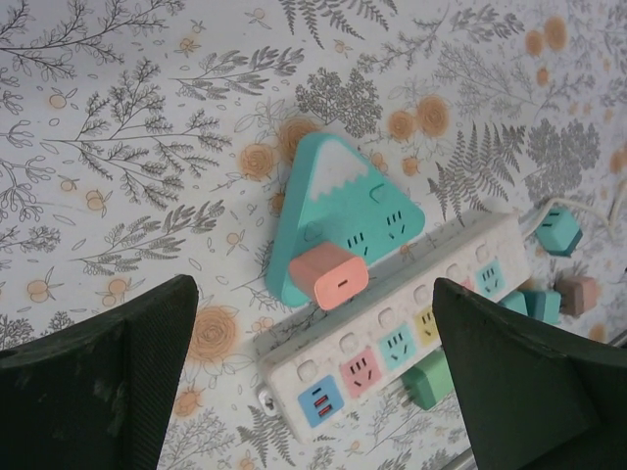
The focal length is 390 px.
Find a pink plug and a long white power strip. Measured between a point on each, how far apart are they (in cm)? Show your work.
Pink plug: at (331, 274), depth ≈ 25.6 cm
Long white power strip: at (336, 364), depth ≈ 32.0 cm
Difference across the image ≈ 8.2 cm
Depth difference = 32.0 - 25.6 = 6.4 cm
Distance = sqrt(difference across the image^2 + depth difference^2) = sqrt(8.2^2 + 6.4^2) = 10.4 cm
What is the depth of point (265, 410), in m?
0.33
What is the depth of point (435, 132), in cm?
38.4
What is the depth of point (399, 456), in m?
0.40
